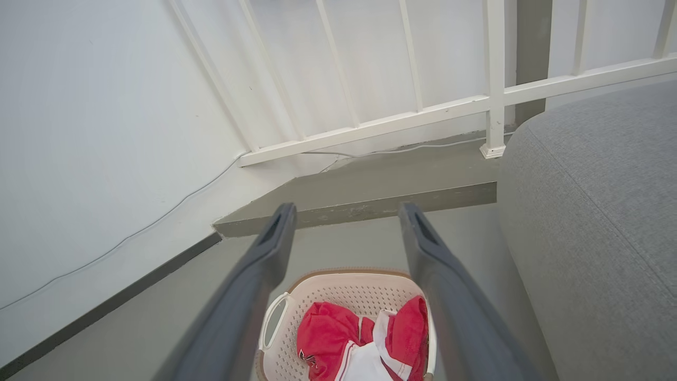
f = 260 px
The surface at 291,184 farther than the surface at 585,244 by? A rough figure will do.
roughly 81 cm

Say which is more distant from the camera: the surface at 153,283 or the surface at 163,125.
the surface at 153,283

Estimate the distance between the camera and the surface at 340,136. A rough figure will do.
roughly 83 cm

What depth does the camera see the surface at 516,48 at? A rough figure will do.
roughly 83 cm

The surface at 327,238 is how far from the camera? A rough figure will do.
roughly 82 cm

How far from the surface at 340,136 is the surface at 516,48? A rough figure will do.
roughly 65 cm

